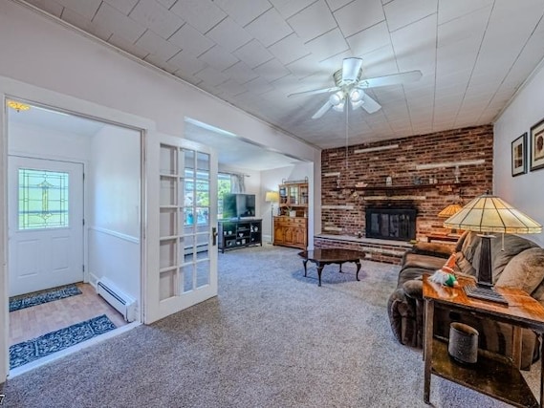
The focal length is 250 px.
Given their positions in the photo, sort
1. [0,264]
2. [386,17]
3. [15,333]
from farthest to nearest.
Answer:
1. [15,333]
2. [386,17]
3. [0,264]

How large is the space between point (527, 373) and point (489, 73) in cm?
274

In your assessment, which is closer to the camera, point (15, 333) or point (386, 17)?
point (386, 17)

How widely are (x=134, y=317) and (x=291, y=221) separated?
487cm

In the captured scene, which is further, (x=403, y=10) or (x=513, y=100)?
(x=513, y=100)

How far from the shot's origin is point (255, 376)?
5.70 ft

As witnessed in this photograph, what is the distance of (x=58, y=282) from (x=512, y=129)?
6899 millimetres

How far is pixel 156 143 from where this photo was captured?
2.45m

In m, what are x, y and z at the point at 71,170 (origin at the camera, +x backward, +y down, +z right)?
(-3.80, -0.54, -3.24)

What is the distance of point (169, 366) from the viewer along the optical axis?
1.82 m

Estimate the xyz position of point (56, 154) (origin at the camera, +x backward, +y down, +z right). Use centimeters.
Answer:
(-362, -77, -332)

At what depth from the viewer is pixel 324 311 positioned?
282 centimetres

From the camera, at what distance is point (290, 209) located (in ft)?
24.4

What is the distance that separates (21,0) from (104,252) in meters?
2.87

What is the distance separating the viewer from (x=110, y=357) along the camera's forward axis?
1891 mm

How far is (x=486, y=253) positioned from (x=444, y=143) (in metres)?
3.99

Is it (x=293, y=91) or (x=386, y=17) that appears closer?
(x=386, y=17)

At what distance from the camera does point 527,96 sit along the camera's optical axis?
2.95m

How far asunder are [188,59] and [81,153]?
2.86 metres

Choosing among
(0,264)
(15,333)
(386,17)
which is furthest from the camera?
(15,333)

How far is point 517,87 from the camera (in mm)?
3044

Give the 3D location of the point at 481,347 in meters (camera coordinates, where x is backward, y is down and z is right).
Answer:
(-1.95, 1.08, 1.57)

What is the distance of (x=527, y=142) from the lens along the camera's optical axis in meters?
2.97
